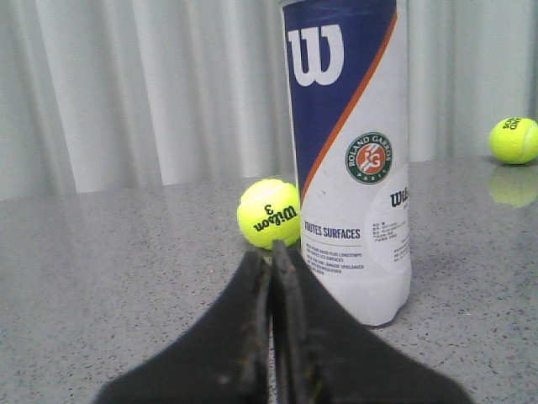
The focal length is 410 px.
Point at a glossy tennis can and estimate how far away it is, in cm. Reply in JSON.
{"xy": [351, 159], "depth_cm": 23.6}
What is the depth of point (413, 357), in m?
0.243
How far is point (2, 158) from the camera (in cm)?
68.2
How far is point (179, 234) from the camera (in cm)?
46.7
